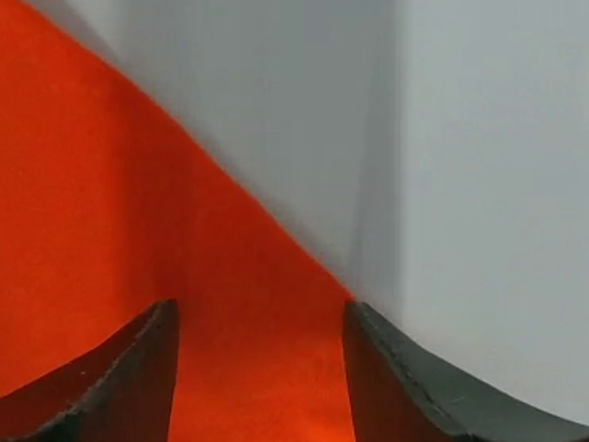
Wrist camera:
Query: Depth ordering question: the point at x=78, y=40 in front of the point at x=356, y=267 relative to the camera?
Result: yes
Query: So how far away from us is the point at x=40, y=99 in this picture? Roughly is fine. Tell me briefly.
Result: About 13 cm from the camera.
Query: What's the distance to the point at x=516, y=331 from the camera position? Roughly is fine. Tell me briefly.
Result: 16 cm from the camera.
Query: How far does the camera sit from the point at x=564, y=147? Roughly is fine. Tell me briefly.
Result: About 14 cm.
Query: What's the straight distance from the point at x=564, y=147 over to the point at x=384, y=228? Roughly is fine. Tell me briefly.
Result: It's about 4 cm.
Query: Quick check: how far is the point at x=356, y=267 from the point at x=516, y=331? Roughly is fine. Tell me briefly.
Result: 5 cm or so.
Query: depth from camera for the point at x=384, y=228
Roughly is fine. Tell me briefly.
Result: It's about 15 cm away.
